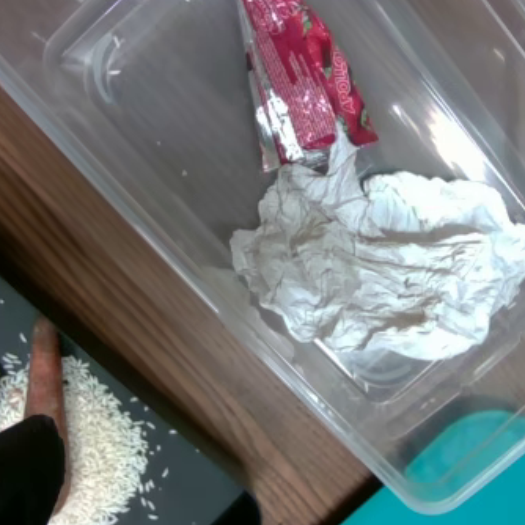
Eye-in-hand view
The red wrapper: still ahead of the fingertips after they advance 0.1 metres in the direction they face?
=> yes
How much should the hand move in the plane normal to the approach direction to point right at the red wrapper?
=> 0.003 metres to the left and 0.036 metres up.
